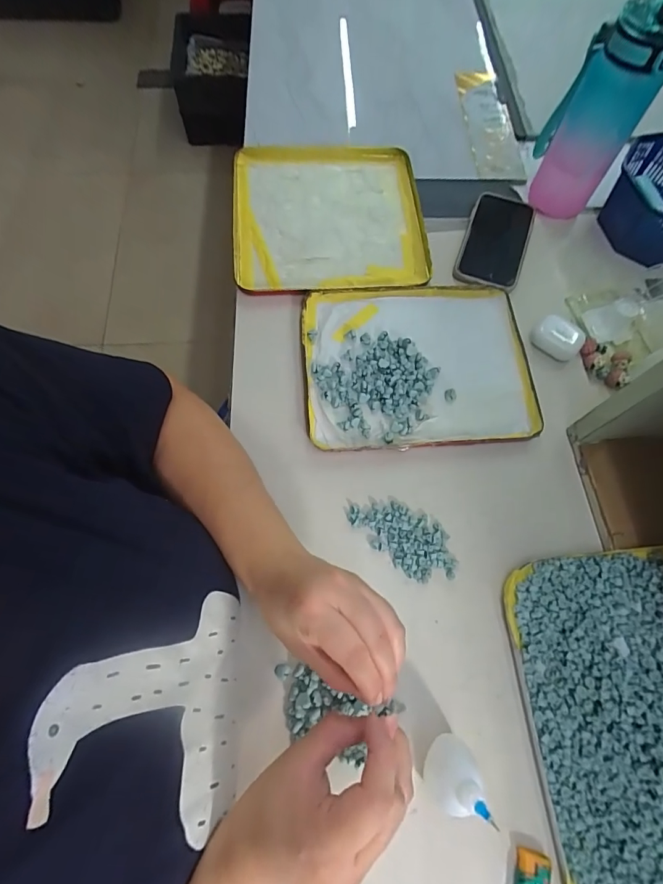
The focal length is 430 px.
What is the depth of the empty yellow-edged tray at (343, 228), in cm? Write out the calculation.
Opposite edges: (231, 221), (423, 221)
Physical size across the view ≈ 24.8 cm
Size in pixels = 423 - 231 = 192 px
Depth = focal length × physical size / size in pixels = 430 × 24.8 / 192 = 55.5 cm
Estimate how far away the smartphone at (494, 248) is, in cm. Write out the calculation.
Opposite edges: (507, 198), (482, 285)
Physical size across the view ≈ 11.8 cm
Size in pixels = √((507 - 482)² + (285 - 198)²) = 91 px
Depth = focal length × physical size / size in pixels = 430 × 11.8 / 91 = 55.8 cm
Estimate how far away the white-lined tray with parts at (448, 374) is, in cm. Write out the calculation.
Opposite edges: (304, 370), (530, 370)
Physical size across the view ≈ 25.1 cm
Size in pixels = 530 - 304 = 226 px
Depth = focal length × physical size / size in pixels = 430 × 25.1 / 226 = 47.8 cm
